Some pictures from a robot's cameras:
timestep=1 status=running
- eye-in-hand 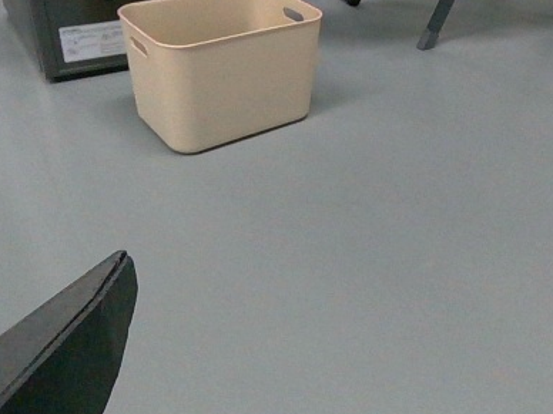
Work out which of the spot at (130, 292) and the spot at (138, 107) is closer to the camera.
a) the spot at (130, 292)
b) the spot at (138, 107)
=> a
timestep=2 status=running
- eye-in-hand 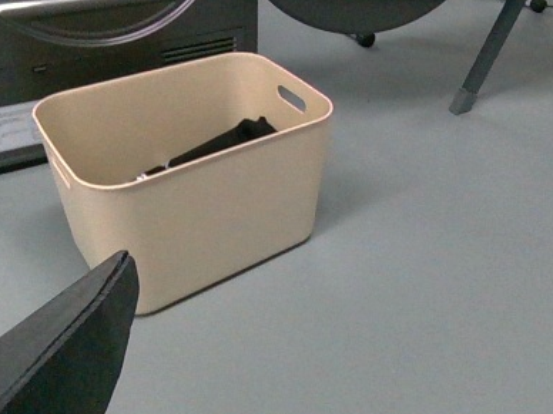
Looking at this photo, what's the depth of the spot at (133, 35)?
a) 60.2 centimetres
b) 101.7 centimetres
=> b
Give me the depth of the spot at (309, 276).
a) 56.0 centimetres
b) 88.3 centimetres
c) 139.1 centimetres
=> b
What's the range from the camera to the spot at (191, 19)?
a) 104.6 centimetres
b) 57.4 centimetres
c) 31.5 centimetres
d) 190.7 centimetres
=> a
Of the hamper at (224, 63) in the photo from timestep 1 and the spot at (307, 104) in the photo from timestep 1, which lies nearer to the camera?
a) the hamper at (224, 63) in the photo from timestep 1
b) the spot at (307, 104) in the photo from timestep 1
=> a
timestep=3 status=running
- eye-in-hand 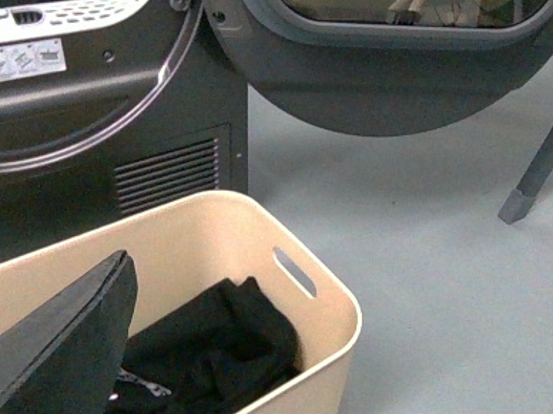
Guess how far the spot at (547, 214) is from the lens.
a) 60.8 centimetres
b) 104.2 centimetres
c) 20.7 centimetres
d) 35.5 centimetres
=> b
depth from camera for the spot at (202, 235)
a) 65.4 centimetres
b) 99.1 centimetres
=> a
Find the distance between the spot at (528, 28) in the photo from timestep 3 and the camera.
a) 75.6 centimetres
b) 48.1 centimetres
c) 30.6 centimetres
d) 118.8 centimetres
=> a
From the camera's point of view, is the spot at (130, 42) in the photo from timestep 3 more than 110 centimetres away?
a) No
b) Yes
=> a
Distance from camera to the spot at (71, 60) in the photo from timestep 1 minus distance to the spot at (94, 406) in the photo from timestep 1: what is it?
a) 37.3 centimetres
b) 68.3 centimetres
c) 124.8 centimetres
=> c
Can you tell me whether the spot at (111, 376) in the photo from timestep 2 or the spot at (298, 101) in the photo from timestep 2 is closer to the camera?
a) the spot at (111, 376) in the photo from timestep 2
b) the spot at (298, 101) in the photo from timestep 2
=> a
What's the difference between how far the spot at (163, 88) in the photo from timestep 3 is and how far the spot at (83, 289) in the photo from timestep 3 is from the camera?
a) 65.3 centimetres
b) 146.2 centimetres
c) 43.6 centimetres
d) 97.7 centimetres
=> a
